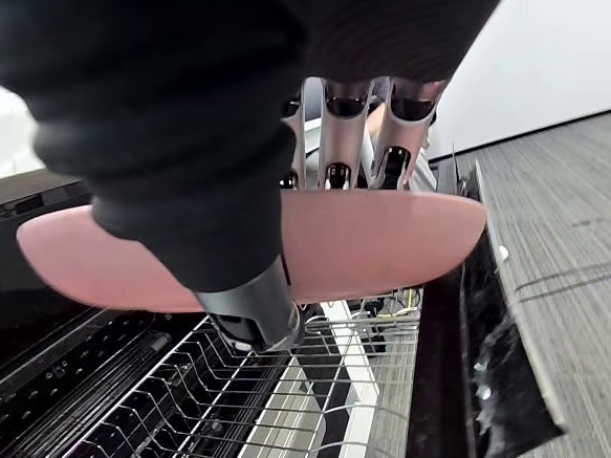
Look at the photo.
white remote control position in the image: Not in frame.
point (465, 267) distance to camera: 12 centimetres.
